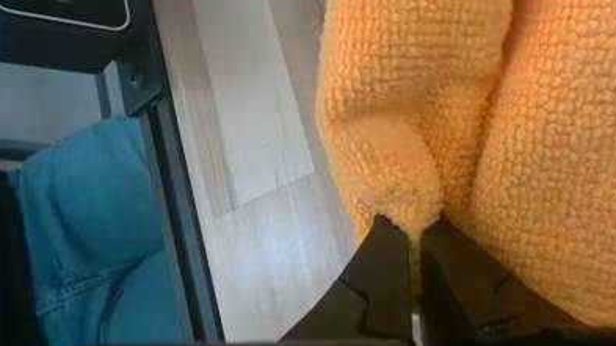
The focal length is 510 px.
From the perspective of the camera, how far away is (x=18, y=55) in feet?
0.554

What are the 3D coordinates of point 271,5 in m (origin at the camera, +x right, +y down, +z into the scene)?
(-0.010, -0.050, 0.150)

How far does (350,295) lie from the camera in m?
0.070

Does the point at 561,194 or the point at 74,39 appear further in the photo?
the point at 74,39

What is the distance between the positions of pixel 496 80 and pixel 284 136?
0.224 feet

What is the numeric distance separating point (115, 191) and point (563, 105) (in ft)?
1.775

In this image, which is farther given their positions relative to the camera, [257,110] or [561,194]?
[257,110]

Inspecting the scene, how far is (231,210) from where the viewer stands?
0.163 meters

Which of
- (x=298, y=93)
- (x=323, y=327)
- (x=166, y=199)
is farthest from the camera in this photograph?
(x=166, y=199)

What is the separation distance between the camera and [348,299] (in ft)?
0.226

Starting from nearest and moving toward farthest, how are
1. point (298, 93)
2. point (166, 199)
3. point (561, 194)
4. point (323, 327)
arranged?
1. point (323, 327)
2. point (561, 194)
3. point (298, 93)
4. point (166, 199)

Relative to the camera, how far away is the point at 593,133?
0.272 feet

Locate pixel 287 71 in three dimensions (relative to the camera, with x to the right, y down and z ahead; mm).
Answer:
(-6, -29, 146)

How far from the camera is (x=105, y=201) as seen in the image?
1.888 feet

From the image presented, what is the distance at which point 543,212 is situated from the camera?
9.0 cm

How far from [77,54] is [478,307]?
161 mm

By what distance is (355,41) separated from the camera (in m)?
0.091

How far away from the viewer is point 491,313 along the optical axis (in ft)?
0.209

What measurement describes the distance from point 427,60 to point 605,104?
0.102 ft

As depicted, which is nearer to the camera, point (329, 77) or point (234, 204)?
point (329, 77)

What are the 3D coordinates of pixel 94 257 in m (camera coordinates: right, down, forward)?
(-0.245, 0.097, 0.618)

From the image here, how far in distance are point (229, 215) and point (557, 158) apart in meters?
0.104

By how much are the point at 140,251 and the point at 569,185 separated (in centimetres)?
56.8
